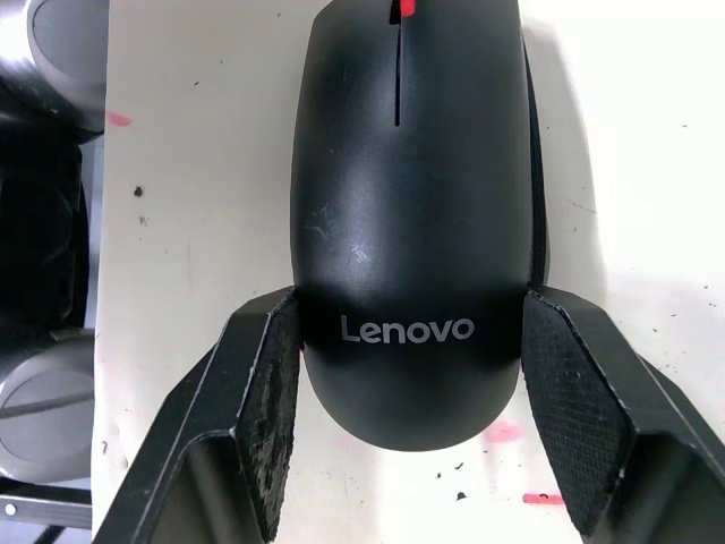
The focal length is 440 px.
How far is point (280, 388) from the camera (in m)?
0.076
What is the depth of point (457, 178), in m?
0.086
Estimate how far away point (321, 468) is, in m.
0.125
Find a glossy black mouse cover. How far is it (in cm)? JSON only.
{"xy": [411, 164], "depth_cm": 8.6}
